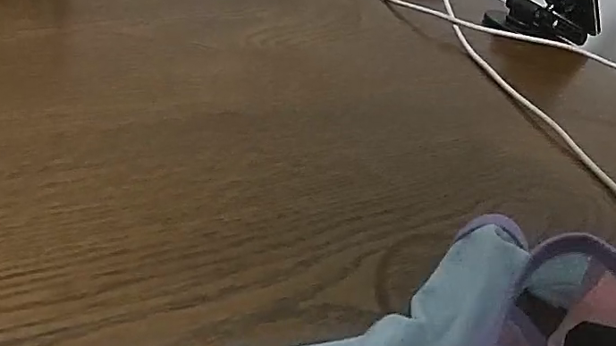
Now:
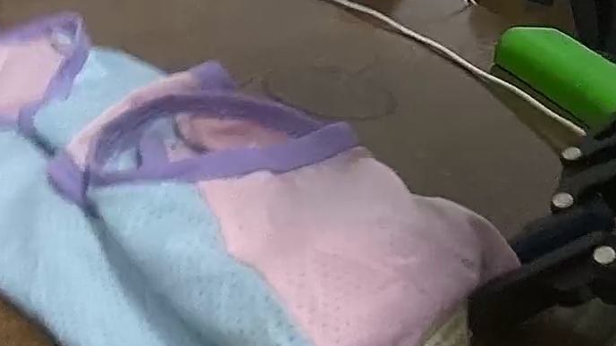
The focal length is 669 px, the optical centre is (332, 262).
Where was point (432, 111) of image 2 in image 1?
out of view
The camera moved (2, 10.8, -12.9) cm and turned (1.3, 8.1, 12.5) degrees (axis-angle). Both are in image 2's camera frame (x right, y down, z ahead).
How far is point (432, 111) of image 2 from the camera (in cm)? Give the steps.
Same point in image 1: out of view, so can't triangulate
Depth: about 37.4 cm
